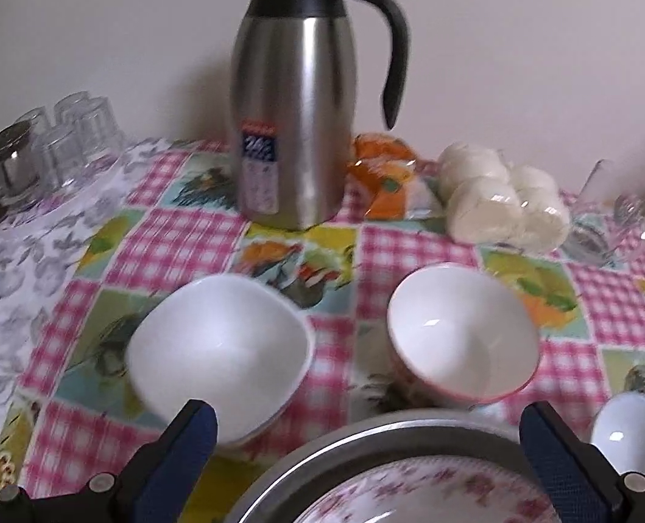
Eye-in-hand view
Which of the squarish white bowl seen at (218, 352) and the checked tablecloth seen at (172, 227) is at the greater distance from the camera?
The checked tablecloth.

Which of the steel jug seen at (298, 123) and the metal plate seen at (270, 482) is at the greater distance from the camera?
The steel jug.

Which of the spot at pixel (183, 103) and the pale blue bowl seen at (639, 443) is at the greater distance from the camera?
The spot at pixel (183, 103).

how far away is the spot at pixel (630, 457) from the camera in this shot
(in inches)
8 inches.

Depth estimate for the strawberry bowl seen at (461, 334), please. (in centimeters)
29 centimeters.

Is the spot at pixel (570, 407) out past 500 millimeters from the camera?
No.

